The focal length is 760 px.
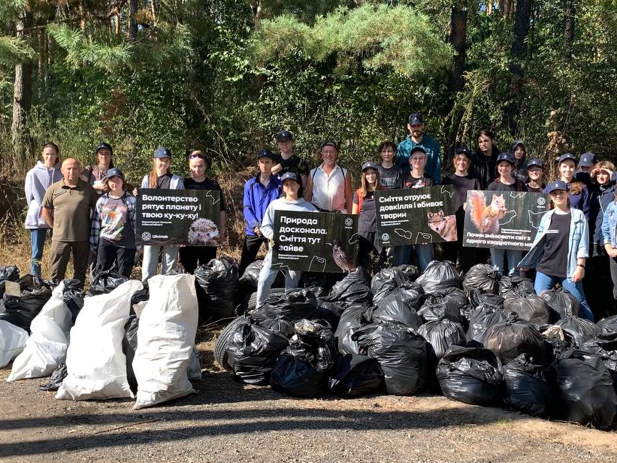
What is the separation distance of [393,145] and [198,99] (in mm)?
5413

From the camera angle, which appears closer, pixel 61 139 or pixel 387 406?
pixel 387 406

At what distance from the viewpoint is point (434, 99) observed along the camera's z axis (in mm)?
13441

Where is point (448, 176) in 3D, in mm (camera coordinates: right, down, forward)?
(1727, -683, 9331)

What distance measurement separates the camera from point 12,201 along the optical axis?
38.9 feet

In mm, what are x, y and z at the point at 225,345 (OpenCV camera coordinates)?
(-711, 976, 6588)

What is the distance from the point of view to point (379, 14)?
11.2m

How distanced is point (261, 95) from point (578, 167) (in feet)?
19.8

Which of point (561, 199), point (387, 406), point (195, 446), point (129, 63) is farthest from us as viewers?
point (129, 63)

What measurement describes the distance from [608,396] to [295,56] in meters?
8.55

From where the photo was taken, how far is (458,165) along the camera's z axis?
30.0 feet

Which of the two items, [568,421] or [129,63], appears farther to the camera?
[129,63]

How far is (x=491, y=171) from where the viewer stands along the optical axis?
9330mm

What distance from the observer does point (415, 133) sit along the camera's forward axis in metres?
9.31

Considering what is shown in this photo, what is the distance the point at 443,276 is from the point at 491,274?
53 centimetres

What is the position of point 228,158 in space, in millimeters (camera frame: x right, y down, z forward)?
(-1395, -1290, 13613)

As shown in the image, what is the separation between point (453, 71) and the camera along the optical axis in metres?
13.7

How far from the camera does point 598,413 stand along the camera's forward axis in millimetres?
5719

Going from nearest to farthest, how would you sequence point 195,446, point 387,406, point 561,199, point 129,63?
point 195,446, point 387,406, point 561,199, point 129,63

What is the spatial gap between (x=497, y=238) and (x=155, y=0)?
7704 mm

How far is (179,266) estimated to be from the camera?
30.0 ft

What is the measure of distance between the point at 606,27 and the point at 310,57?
5.71m

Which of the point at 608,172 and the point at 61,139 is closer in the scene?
the point at 608,172
